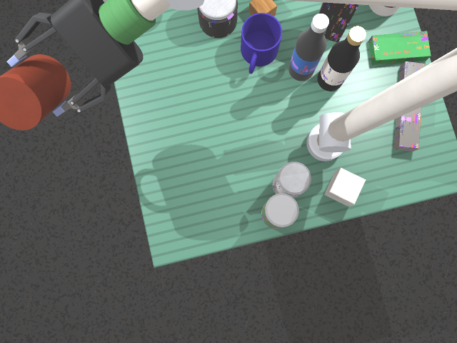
Let me check the distance from the block @ (263,7) to the spot at (111,140). Use cm. -> 89.6
Distance from camera to the spot at (111,140): does it exceed 400 centimeters? -> nope
Distance, the mug @ (260,38) to the box @ (399,48) in cm? -> 31.5
Distance, the spot at (299,11) to the cube @ (345,187) in cm? -> 43.5
how far away is the block @ (263,7) from the camera in this shot
Use cm. -> 103.3
